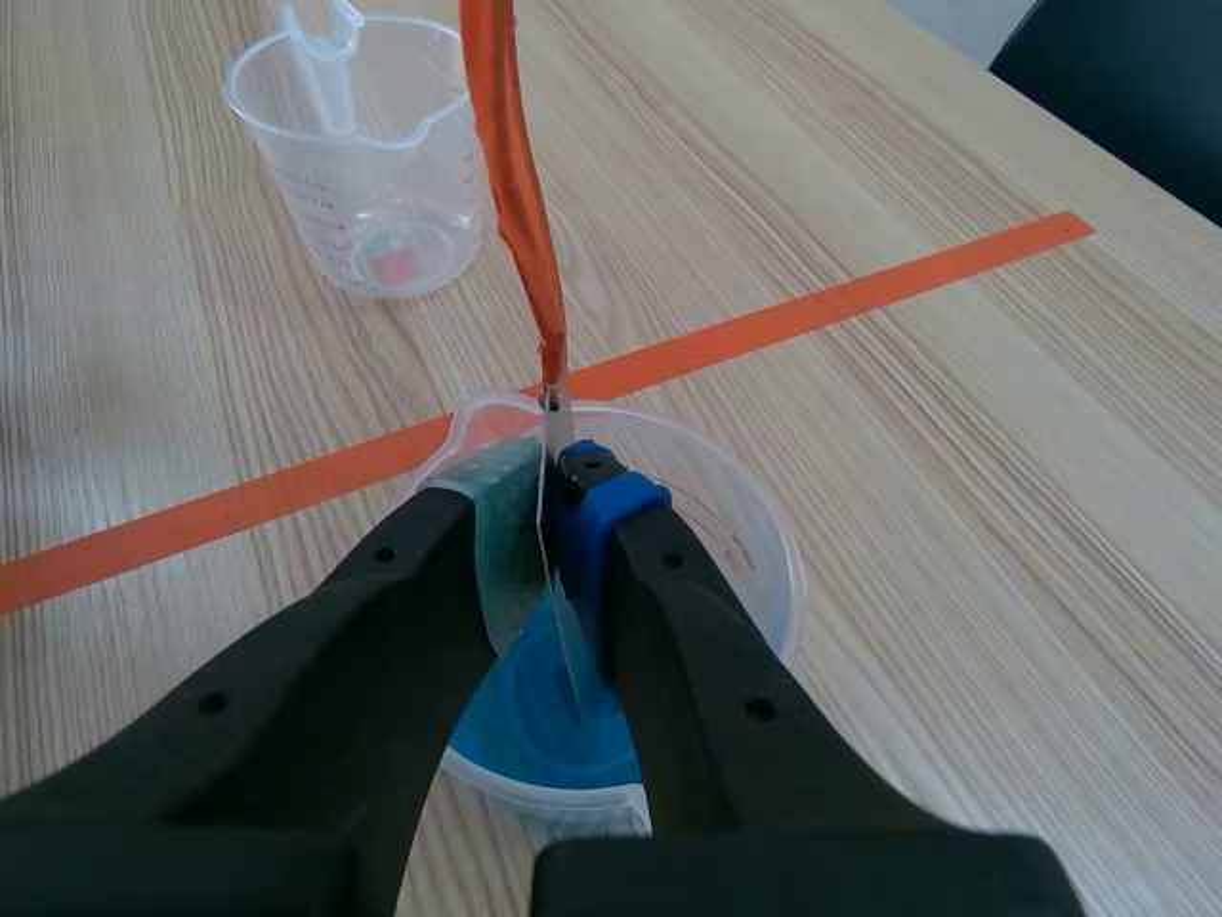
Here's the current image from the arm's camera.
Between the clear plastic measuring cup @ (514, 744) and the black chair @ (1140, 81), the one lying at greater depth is the black chair.
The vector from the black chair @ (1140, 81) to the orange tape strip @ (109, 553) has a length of 61 centimeters.
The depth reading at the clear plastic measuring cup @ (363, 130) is 33 centimeters.
